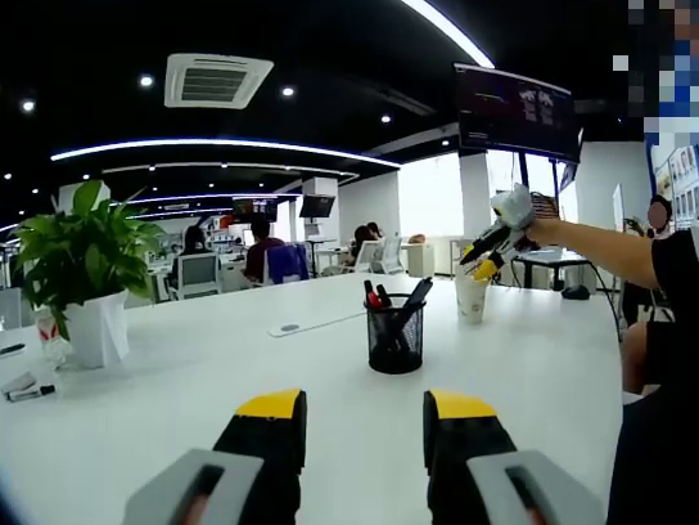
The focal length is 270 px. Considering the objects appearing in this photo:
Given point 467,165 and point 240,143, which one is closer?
point 240,143

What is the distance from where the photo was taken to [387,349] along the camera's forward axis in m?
0.35

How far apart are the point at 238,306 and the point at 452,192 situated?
4849 mm

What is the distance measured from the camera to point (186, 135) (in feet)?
11.03

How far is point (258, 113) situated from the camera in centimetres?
328.4

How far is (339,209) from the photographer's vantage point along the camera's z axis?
6.28 metres

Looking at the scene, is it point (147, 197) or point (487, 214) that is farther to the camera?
point (147, 197)

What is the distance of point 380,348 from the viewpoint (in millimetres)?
355

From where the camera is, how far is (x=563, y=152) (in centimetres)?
80.1

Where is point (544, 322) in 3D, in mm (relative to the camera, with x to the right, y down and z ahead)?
(424, 126, 469)

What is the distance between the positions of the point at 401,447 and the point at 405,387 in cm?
11.2

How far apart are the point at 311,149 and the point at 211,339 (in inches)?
175.50

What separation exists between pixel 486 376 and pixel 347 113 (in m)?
4.10

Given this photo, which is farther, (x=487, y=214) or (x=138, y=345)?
(x=487, y=214)

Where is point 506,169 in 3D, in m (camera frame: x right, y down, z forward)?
(2.745, -1.674, 3.987)

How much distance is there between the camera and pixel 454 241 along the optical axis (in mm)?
4678

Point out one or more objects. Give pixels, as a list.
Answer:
- plain white pot (97, 332)

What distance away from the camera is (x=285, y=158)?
5118 mm
